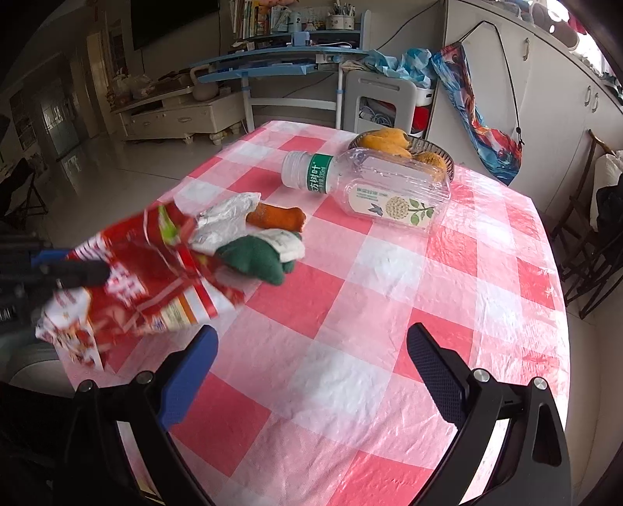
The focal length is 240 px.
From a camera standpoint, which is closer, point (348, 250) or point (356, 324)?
point (356, 324)

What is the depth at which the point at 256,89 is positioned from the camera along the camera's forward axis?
47.37 inches

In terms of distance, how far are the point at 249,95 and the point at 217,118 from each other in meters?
0.241

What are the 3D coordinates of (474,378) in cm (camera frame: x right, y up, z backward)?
(5.6, -4.0, -6.1)

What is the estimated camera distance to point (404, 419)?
0.115 m

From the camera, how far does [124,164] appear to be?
4.430 feet

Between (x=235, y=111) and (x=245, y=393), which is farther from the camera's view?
(x=235, y=111)

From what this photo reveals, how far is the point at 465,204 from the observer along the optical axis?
248 mm

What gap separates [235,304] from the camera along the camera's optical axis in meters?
0.164

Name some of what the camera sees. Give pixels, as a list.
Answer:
- empty clear bottle (374, 182)

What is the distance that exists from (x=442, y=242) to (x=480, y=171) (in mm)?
1049

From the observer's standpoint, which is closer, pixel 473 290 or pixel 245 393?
pixel 245 393

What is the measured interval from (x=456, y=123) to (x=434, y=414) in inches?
44.57

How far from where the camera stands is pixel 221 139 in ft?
4.403

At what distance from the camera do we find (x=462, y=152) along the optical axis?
2.869 ft

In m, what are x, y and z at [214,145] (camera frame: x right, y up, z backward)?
(-0.627, 0.748, -1.327)

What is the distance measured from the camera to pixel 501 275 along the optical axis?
7.13 inches

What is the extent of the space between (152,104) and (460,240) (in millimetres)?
2171
